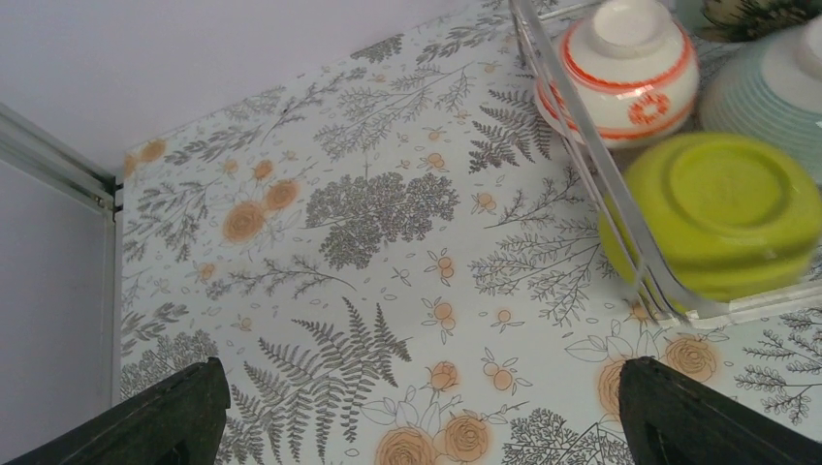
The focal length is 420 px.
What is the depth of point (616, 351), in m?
0.27
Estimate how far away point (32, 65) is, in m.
0.35
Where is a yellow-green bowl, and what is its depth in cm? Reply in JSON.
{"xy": [726, 196], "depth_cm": 22.0}
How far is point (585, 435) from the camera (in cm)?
24.9
